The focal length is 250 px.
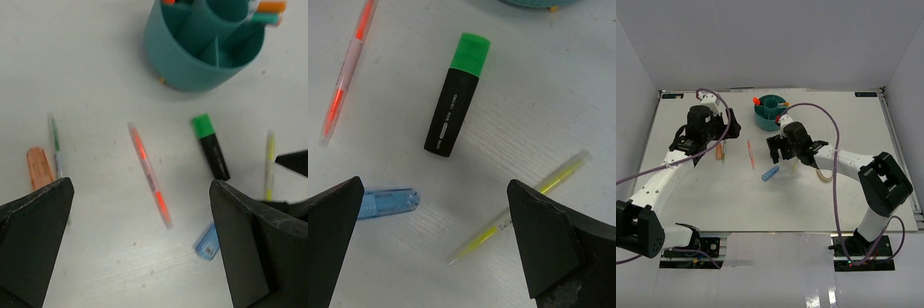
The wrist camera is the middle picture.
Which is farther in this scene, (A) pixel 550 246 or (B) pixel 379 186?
(B) pixel 379 186

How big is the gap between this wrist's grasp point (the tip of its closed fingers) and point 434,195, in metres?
0.08

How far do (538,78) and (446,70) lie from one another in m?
0.08

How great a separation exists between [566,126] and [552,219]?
15.2 centimetres

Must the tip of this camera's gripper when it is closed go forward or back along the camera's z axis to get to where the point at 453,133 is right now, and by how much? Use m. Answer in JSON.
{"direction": "forward", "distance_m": 0.067}

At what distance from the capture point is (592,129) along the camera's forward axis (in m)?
0.22

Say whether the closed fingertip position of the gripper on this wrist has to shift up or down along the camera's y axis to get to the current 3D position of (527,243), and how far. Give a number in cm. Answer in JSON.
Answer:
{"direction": "down", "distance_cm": 2.3}

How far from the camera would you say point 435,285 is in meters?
0.23

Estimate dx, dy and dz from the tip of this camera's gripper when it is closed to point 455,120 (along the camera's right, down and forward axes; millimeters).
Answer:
(11, -47, 65)

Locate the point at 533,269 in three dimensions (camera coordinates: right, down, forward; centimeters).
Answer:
(3.1, 5.1, 11.1)

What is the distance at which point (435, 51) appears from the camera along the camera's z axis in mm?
227

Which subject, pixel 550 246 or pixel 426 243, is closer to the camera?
pixel 550 246

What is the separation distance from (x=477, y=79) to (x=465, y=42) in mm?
32

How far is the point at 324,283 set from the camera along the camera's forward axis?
10.2cm

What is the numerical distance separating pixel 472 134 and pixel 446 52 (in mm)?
78

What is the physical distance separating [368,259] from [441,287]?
73 mm

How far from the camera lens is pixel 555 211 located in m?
0.10

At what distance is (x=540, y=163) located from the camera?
225 mm

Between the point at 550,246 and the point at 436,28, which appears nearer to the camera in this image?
the point at 550,246

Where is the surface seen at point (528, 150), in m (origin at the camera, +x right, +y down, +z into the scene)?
(0.058, -0.003, 0.225)

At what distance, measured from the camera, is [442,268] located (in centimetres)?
22.6

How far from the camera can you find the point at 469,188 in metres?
0.23

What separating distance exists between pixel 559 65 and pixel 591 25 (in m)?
0.04

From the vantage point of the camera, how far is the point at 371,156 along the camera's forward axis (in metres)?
0.23

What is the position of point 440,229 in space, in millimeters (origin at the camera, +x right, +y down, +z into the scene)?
(-20, 69, 227)
